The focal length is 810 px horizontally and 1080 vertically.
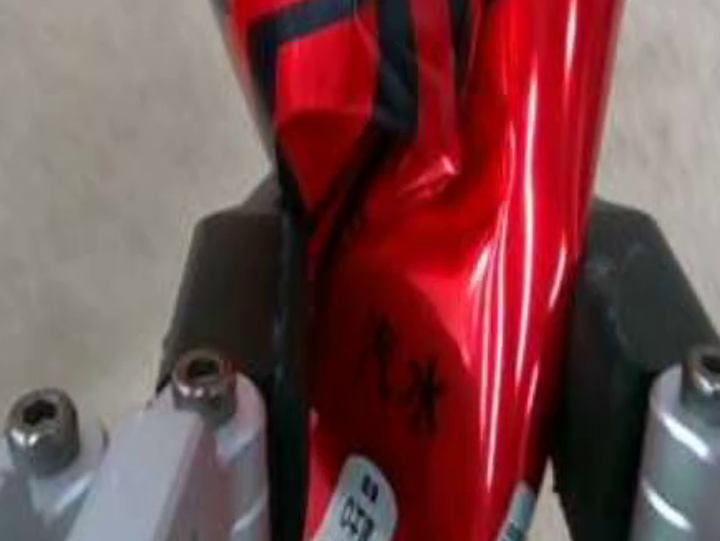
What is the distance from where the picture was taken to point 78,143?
0.480 metres

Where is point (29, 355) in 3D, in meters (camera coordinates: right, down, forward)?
(-0.186, 0.036, 0.453)

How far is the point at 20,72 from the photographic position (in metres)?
0.489

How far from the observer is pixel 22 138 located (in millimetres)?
480

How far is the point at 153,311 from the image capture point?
18.05 inches

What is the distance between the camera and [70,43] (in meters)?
0.494

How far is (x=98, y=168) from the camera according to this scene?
0.477 m

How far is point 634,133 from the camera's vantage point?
0.484 m

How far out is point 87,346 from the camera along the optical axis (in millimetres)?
454

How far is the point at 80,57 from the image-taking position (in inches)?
19.35
